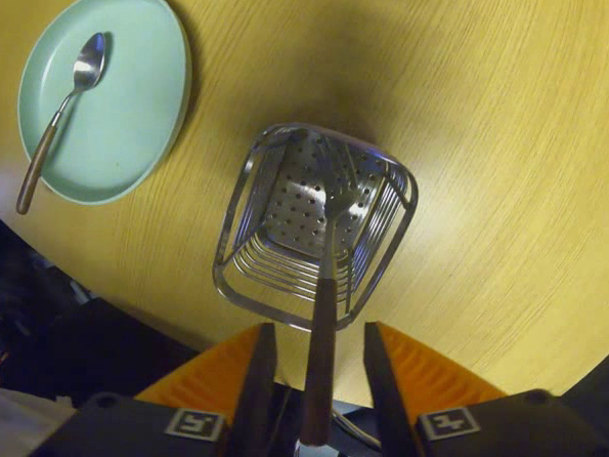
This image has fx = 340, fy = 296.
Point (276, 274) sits 26.4cm from the camera.
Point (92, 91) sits 22.8cm from the camera.
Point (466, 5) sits 16.7cm from the camera.
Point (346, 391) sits 32.2cm from the camera.
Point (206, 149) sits 23.8cm from the camera.
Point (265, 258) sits 25.8cm from the camera.
